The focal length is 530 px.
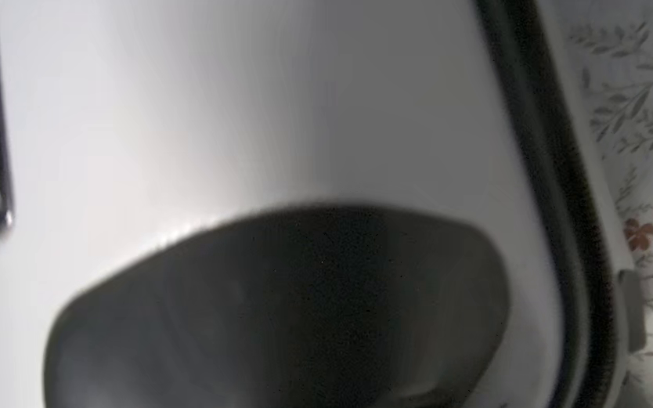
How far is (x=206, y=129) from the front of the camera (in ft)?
0.237

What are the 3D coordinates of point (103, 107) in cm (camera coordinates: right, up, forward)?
(-3.2, 1.2, 8.1)

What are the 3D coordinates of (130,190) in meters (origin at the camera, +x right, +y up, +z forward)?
(-0.027, 0.001, 0.077)

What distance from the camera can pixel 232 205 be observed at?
0.070 m

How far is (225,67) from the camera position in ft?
0.241

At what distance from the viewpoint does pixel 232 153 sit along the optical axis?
71 mm

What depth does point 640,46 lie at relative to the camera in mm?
233

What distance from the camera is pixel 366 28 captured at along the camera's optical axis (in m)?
0.080

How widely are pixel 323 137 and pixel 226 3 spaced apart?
0.83 inches

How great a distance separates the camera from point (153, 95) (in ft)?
0.249

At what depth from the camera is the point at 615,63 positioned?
0.786ft

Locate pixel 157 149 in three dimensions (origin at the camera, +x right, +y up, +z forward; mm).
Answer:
(-22, 6, 74)

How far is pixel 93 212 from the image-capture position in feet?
0.268
